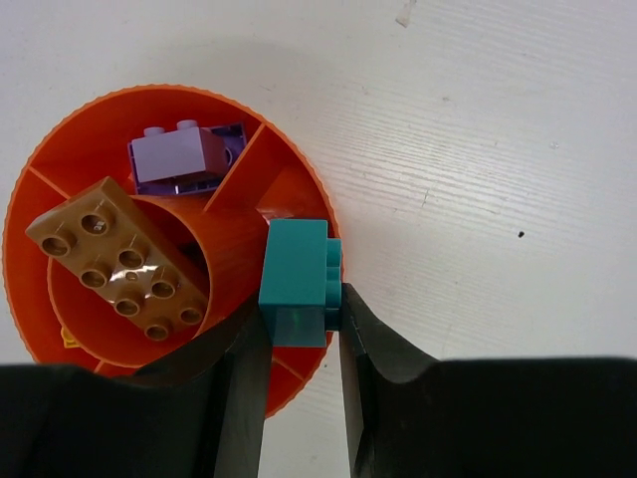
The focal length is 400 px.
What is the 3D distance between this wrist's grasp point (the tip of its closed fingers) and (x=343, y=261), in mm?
99

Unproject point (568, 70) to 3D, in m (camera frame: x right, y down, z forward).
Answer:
(0.142, -0.098, 0.222)

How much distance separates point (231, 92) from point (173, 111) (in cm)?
8.6

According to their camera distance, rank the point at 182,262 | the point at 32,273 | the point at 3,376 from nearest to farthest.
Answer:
1. the point at 3,376
2. the point at 182,262
3. the point at 32,273

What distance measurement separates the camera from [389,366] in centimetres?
7.3

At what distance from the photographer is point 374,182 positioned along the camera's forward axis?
239 millimetres

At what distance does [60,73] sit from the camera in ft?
0.83

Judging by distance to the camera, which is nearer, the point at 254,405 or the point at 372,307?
the point at 254,405

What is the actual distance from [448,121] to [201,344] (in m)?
0.20

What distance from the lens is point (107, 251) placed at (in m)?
0.13

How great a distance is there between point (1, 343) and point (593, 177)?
0.41 m

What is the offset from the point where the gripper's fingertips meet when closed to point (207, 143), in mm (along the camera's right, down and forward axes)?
(-44, -62, 21)

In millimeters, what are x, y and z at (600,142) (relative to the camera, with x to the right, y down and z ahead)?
(161, -57, 224)

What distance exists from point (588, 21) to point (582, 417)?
26.6 cm

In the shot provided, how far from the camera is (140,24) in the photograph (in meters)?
0.25

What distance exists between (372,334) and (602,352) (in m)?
0.21

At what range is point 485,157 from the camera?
23.1cm

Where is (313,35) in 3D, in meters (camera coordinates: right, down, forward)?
(-0.005, -0.124, 0.235)

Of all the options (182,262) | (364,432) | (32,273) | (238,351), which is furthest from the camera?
(32,273)

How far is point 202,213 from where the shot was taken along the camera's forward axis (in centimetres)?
14.5

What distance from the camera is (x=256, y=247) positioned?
0.17 m

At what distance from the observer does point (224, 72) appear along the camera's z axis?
24.3cm

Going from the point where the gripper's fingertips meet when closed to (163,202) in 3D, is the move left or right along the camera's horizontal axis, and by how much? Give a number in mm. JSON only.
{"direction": "left", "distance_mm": 49}

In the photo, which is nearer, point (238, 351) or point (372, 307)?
point (238, 351)

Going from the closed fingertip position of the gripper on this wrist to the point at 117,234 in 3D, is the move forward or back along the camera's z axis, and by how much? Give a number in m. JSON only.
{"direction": "back", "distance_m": 0.022}

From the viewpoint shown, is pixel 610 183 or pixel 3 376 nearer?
pixel 3 376

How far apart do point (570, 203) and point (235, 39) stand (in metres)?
0.22
